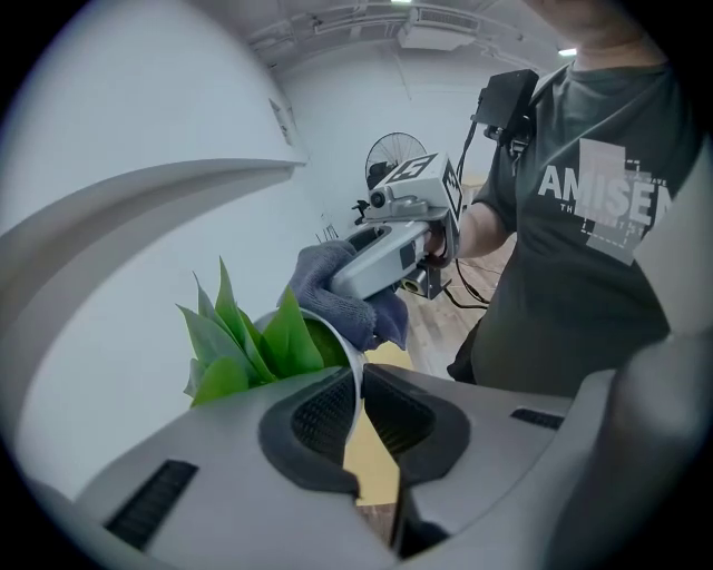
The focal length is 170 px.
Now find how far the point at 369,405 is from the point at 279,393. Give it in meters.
about 0.061 meters
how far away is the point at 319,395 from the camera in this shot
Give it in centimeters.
about 7.1 centimeters
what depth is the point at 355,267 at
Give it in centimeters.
about 11.4 centimeters
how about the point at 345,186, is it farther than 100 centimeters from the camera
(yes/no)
yes
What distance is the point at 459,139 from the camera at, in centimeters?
about 173.9 centimeters
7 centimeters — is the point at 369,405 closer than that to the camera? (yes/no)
no
